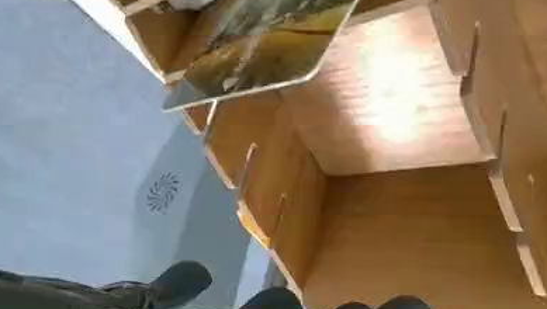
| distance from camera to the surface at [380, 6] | 15 centimetres |
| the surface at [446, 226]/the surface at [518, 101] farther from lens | the surface at [446, 226] |
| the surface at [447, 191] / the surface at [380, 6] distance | 10 centimetres |
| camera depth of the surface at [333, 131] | 25 centimetres |
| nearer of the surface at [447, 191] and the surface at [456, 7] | the surface at [456, 7] |
